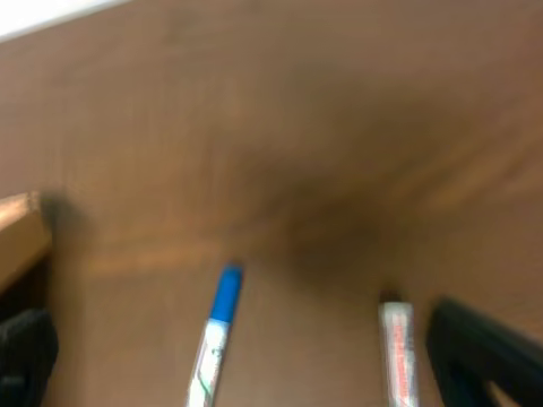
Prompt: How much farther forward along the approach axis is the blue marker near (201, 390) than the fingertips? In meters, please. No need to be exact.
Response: That'd be 0.09 meters.

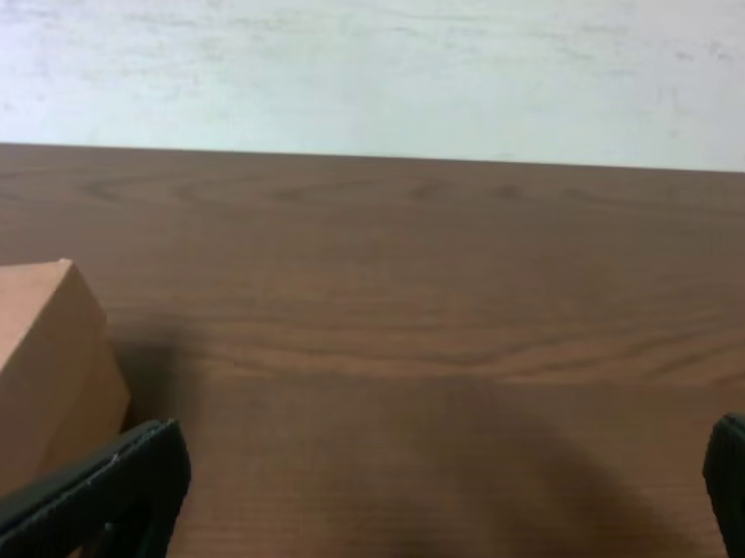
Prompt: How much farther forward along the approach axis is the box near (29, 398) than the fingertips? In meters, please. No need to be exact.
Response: That'd be 0.09 meters.

